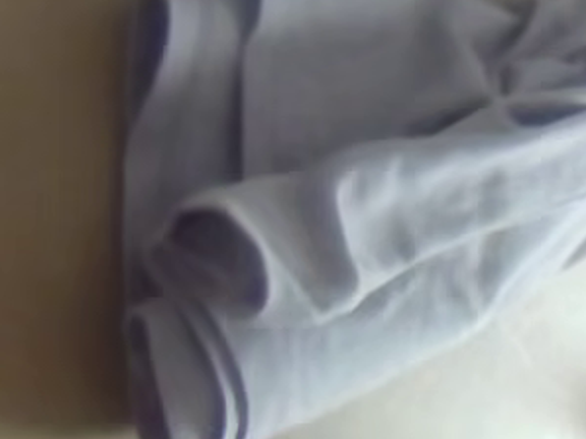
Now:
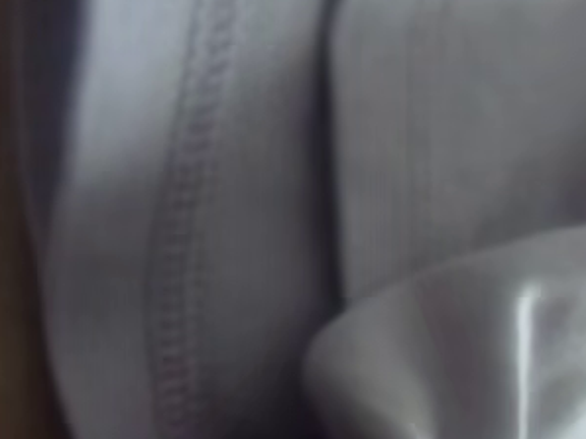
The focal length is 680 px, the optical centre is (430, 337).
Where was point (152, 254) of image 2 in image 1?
[161, 148]
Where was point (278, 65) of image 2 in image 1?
[212, 79]
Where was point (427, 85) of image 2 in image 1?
[277, 89]
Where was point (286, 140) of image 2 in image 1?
[214, 109]
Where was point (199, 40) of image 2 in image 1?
[183, 68]
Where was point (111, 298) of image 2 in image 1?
[145, 163]
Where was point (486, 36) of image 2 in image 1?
[308, 66]
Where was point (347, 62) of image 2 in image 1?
[240, 78]
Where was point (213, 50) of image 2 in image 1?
[188, 72]
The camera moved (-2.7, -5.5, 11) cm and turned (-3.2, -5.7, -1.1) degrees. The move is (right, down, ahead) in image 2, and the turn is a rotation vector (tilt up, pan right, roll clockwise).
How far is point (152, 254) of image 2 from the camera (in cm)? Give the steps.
In image 1: (161, 148)
Lens distortion: too large to triangulate
Depth ~ 6.9 cm
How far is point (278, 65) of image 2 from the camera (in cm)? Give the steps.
In image 1: (212, 79)
Lens distortion: too large to triangulate
Depth ~ 7.3 cm
